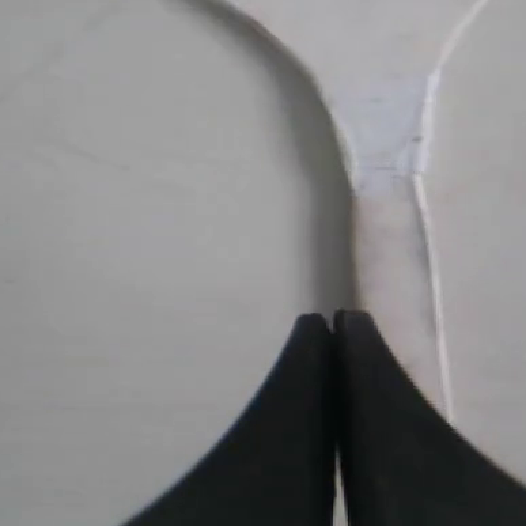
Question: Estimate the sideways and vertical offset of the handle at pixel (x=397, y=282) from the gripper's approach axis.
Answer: right 2.0 cm / down 2.4 cm

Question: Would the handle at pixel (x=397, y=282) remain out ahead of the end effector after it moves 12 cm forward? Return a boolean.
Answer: false

